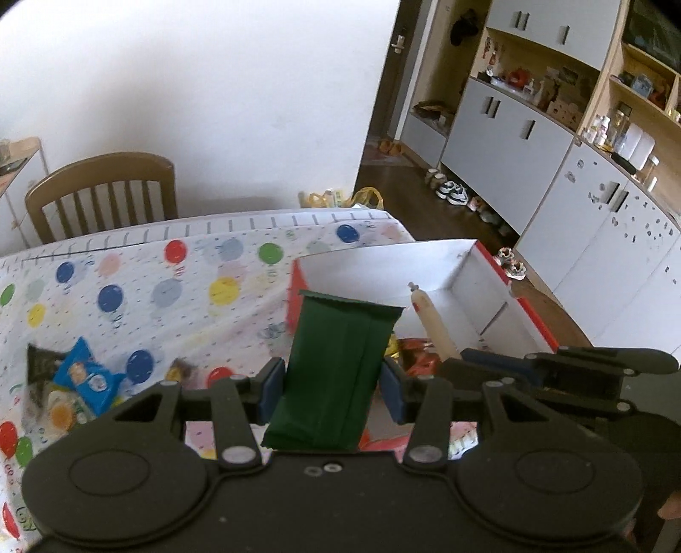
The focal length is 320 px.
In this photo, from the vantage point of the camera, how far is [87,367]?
0.266m

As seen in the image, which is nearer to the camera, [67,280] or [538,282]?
[67,280]

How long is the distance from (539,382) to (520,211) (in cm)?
203.2

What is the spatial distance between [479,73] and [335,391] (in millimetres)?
2591

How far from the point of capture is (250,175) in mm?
1147

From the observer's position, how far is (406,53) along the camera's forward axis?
223.3cm

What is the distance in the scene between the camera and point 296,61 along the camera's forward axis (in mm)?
861

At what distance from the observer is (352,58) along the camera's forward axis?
2.986 ft

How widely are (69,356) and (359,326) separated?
347 mm

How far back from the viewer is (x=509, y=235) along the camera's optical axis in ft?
6.594

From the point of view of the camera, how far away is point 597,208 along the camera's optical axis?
48.65 inches

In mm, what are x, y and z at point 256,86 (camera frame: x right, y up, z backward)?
(-264, 684, -888)

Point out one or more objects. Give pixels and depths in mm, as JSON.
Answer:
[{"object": "balloon-print tablecloth", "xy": [170, 289], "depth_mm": 406}, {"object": "dark green snack packet", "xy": [336, 370], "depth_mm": 140}]

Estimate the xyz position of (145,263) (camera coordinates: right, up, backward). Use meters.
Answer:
(-0.291, 0.042, -0.427)

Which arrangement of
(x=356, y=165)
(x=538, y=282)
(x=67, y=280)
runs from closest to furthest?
(x=67, y=280) → (x=356, y=165) → (x=538, y=282)

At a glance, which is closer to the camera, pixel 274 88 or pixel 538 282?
pixel 274 88

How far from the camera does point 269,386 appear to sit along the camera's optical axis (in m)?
0.113

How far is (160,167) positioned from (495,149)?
6.705ft
